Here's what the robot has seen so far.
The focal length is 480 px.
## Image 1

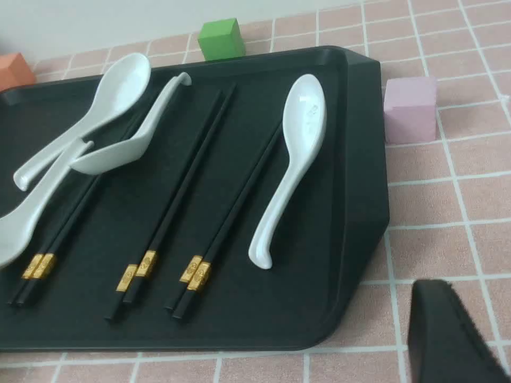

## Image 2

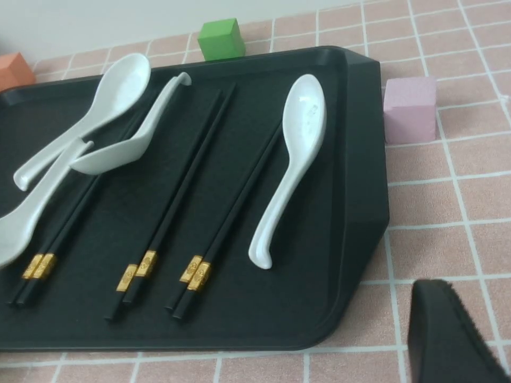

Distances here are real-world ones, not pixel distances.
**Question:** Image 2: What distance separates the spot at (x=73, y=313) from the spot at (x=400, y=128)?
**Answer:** They're about 0.265 meters apart.

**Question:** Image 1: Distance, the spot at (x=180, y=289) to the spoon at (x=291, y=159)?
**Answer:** 0.125 meters or so.

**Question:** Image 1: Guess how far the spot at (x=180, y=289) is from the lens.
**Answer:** The depth is 0.313 meters.

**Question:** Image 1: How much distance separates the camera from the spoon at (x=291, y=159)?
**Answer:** The spoon at (x=291, y=159) sits about 0.362 meters away.

